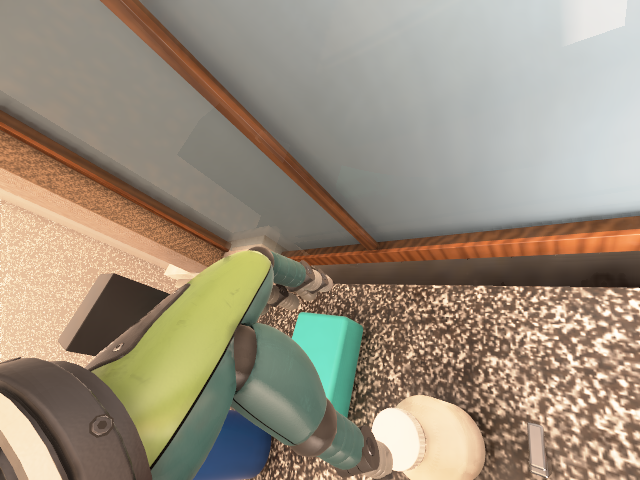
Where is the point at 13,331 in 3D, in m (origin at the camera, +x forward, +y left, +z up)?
(1.201, 1.369, -0.409)

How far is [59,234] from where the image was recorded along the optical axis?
4.408 ft

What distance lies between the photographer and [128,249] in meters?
1.47

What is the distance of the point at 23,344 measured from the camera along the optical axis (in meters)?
1.22

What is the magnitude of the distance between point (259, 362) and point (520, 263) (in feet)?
2.20

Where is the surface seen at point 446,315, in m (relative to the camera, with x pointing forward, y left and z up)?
(0.458, -0.215, -0.128)

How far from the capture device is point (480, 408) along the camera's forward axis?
37.2 centimetres

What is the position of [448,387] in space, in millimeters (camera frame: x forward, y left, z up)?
(406, -194, -223)

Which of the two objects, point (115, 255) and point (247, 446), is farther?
point (115, 255)

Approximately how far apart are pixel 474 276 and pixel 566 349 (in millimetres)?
357

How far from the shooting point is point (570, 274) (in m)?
0.57

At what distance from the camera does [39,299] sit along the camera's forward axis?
127.0cm

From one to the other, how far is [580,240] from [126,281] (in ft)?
2.75

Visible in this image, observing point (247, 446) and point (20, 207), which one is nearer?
point (247, 446)

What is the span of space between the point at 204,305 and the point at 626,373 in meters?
0.47

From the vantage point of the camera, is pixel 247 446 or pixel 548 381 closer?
pixel 548 381

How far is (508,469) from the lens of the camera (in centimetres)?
32.8

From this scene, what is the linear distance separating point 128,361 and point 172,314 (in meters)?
0.02

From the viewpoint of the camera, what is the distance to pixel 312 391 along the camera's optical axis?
99 mm

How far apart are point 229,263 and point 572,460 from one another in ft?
1.45

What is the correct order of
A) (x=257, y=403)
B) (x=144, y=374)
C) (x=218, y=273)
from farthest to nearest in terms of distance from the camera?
(x=218, y=273) → (x=257, y=403) → (x=144, y=374)

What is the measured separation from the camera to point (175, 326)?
0.08 m

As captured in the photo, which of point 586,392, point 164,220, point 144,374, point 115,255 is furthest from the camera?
point 115,255
